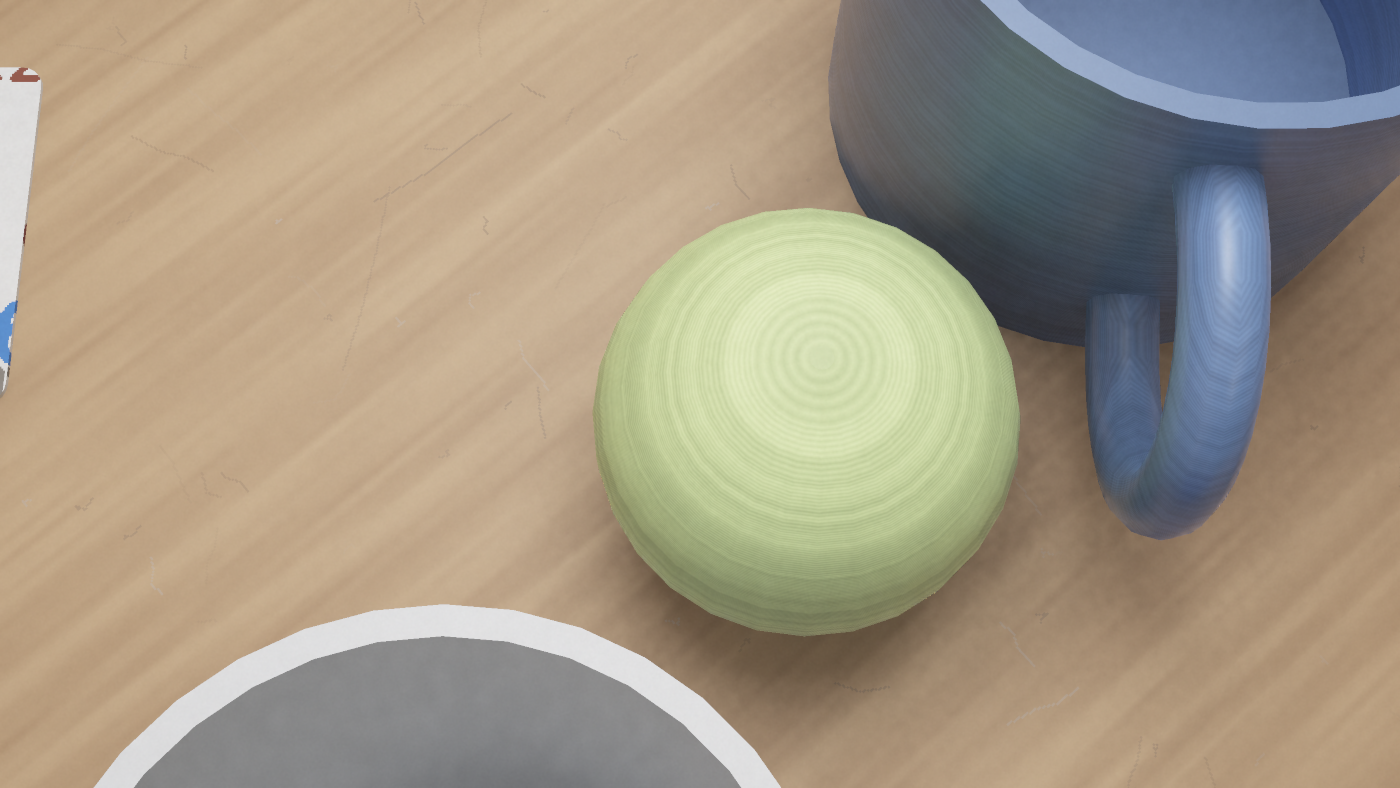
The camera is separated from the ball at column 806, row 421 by 18.8 centimetres.
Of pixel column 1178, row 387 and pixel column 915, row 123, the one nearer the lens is pixel column 1178, row 387.
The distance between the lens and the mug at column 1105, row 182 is 19.5 centimetres.
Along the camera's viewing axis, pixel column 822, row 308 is 19.1 centimetres out.
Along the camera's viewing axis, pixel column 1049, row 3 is 25.8 centimetres out.
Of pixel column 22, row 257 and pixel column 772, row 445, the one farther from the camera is pixel column 22, row 257.
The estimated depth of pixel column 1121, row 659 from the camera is 23.4 centimetres.
